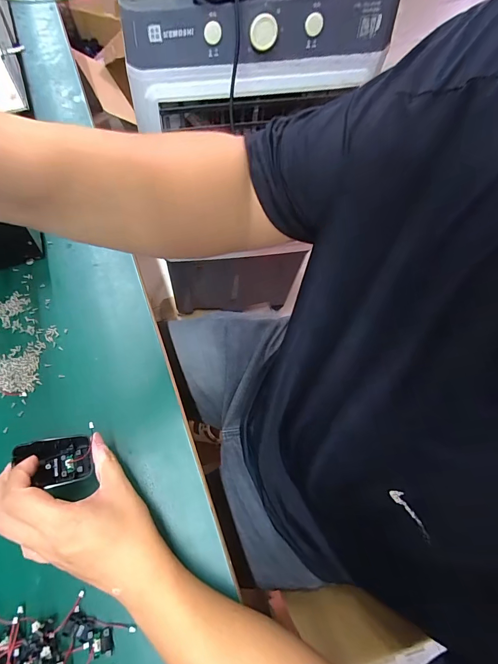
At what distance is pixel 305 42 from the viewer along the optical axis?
575 millimetres

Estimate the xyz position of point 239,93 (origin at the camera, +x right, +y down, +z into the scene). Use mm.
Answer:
(-27, -380, 606)

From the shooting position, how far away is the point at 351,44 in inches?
23.37

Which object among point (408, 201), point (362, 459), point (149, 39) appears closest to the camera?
point (408, 201)

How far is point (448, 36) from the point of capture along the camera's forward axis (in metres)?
0.252

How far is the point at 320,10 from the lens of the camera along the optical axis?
55.8 cm

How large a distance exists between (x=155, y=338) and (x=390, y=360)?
278mm

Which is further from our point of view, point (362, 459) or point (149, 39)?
point (149, 39)

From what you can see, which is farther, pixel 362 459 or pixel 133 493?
pixel 362 459

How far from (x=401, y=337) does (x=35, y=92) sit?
74.3 centimetres

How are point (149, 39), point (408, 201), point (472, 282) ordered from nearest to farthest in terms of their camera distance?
1. point (472, 282)
2. point (408, 201)
3. point (149, 39)

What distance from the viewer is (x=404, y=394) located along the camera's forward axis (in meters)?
0.289

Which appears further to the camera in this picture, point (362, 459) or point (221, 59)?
point (221, 59)

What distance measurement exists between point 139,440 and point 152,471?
39 mm

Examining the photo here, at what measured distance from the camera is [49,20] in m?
0.715

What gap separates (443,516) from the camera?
26.1 centimetres

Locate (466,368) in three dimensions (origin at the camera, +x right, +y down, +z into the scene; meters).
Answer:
(0.132, 0.027, 0.243)

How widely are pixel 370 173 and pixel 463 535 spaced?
25.7 centimetres

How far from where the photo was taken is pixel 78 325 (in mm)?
425

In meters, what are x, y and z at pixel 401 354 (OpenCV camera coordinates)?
(0.112, 0.022, 0.290)

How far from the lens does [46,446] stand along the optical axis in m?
0.298

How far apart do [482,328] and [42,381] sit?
419 mm

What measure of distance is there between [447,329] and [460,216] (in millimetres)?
71
